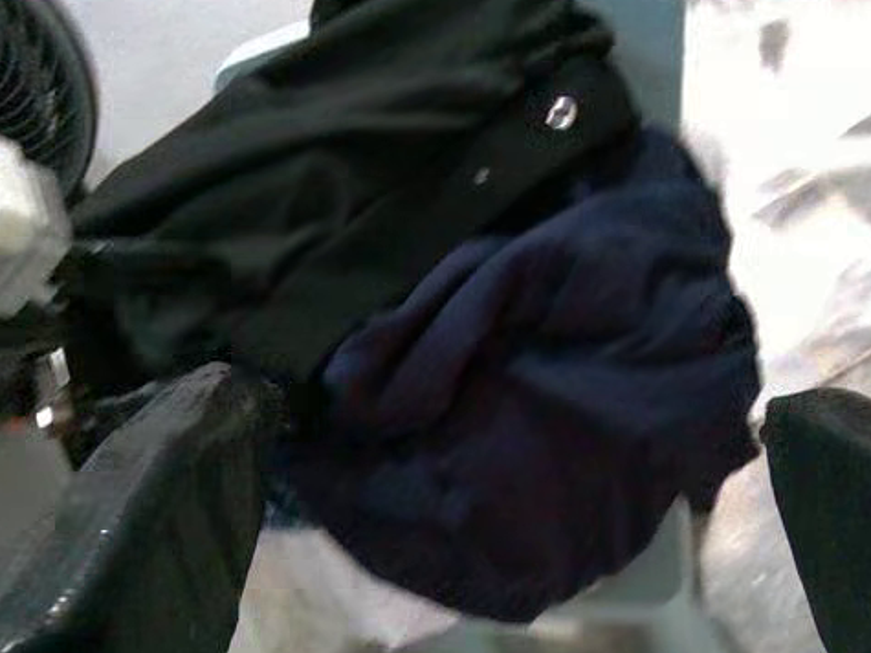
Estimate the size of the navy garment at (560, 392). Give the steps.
Actual size ≈ 23.4 cm
Endpoints: (346, 547), (727, 273)
Size in the image = sqrt((727 - 346)^2 + (547 - 273)^2) = 469 px
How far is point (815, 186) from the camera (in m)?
1.081
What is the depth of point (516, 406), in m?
0.330
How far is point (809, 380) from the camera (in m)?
0.913
